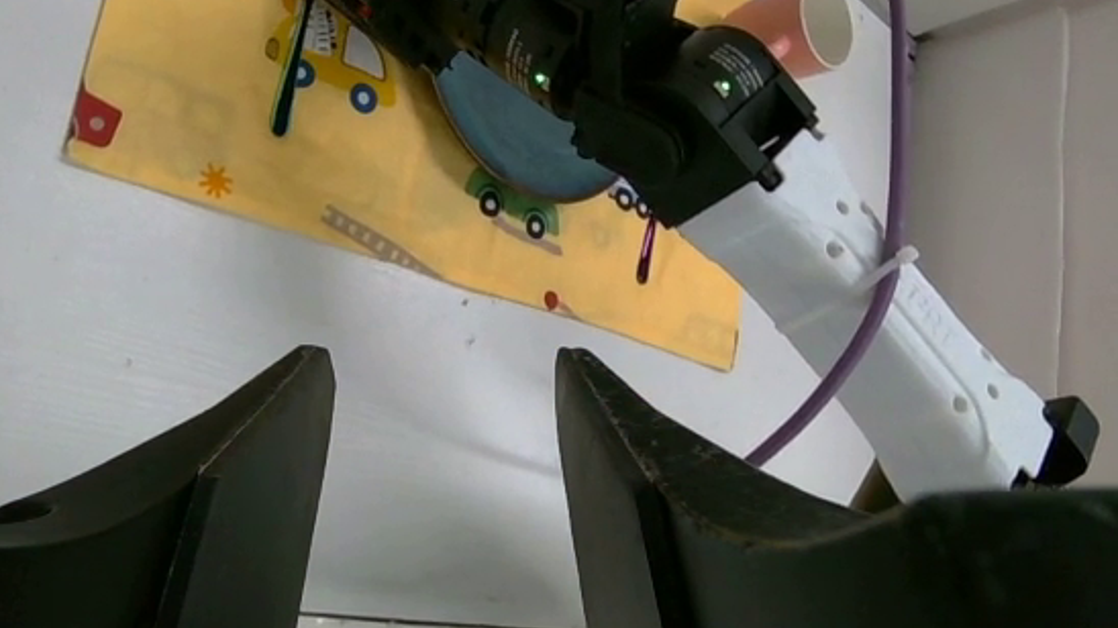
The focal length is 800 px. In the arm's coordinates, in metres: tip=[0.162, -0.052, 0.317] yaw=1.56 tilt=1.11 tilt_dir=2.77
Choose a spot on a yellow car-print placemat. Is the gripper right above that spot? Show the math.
Yellow car-print placemat: at (372, 176)
Spot straight below the gripper: (100, 357)
Error right in the picture ≈ 0.155 m
Error up in the picture ≈ 0.113 m
Picture right, in the arm's axes = (cos(yaw), sin(yaw)) = (cos(1.56), sin(1.56)) = (0.011, 1.000)
Picture up, in the arm's axes = (-sin(yaw), cos(yaw)) = (-1.000, 0.011)
Move = error right × picture right + error up × picture up = 0.155 × (0.011, 1.000) + 0.113 × (-1.000, 0.011) = (-0.111, 0.156) m
Goal = tip + move = (0.162, -0.052) + (-0.111, 0.156) = (0.051, 0.104) m
Length of the move = √((-0.111)² + 0.156²) = 0.191 m
Lined up (within 0.02 m)? 0.191 ≥ 0.02, so no
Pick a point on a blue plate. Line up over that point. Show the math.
Blue plate: at (509, 131)
Spot straight below the gripper: (100, 357)
Error right in the picture ≈ 0.259 m
Error up in the picture ≈ 0.157 m
Picture right, in the arm's axes = (cos(yaw), sin(yaw)) = (cos(1.56), sin(1.56)) = (0.011, 1.000)
Picture up, in the arm's axes = (-sin(yaw), cos(yaw)) = (-1.000, 0.011)
Move = error right × picture right + error up × picture up = 0.259 × (0.011, 1.000) + 0.157 × (-1.000, 0.011) = (-0.154, 0.261) m
Goal = tip + move = (0.162, -0.052) + (-0.154, 0.261) = (0.008, 0.209) m
Length of the move = √((-0.154)² + 0.261²) = 0.303 m
Lined up already (within 0.02 m)? 0.303 ≥ 0.02, so no
